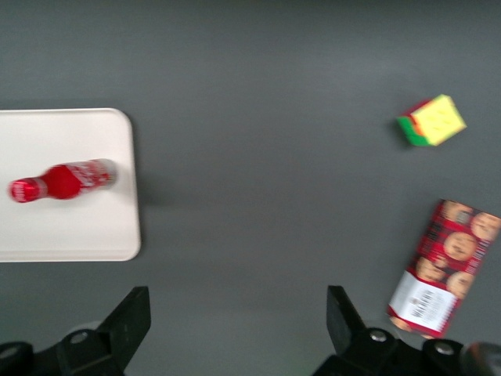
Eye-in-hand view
Prompt: Is the gripper opening of 3 cm wide enough to fit around the coke bottle located at [66, 180]? Yes or no?
Response: no

Prompt: is the red cookie box located at [437, 280] left or right of the coke bottle located at [66, 180] in this picture?
Response: right

Prompt: Judging by the image, which way, down or up, should the coke bottle located at [66, 180] go to reach the red cookie box located at [437, 280]?
Response: down

